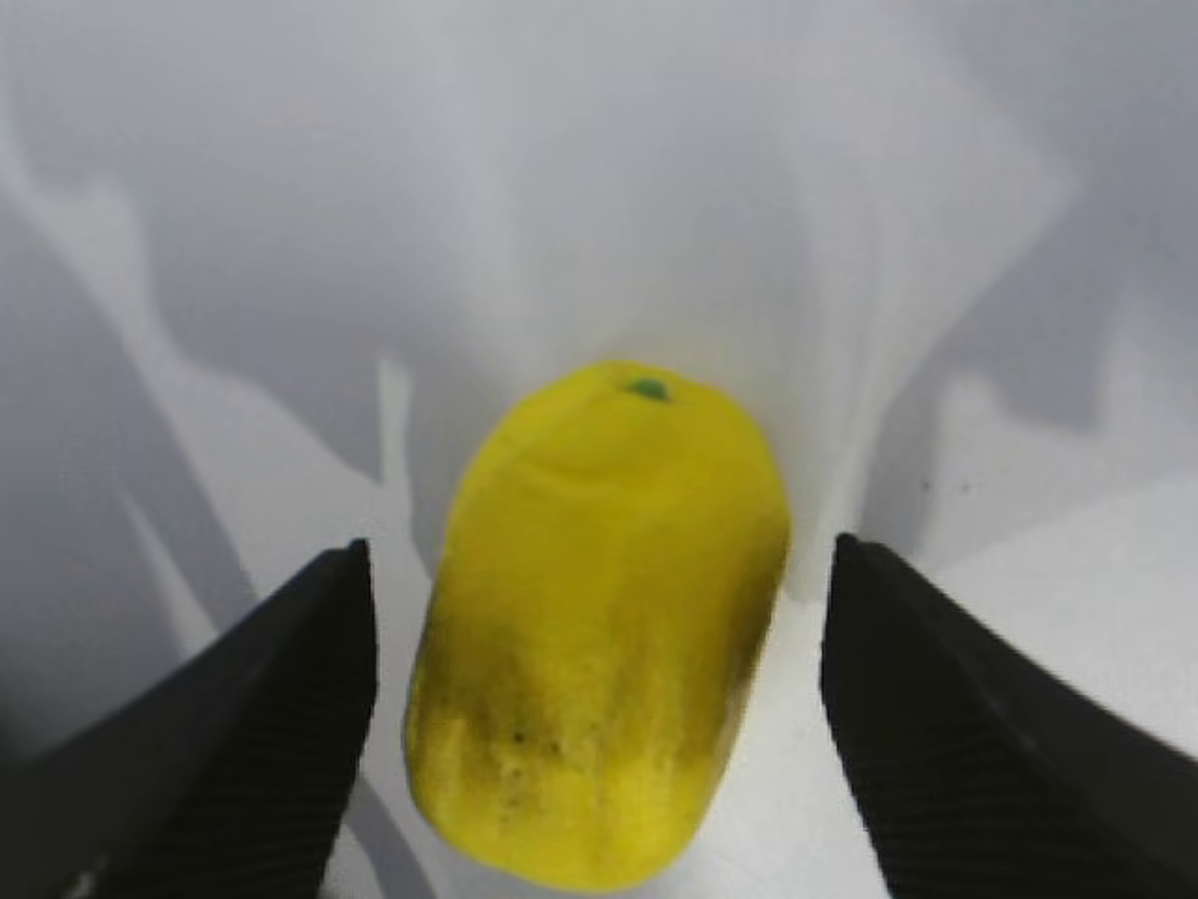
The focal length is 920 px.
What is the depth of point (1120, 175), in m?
0.119
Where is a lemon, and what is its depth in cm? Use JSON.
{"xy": [599, 620], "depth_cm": 9.8}
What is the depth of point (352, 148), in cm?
14.9
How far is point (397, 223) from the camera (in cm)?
15.0
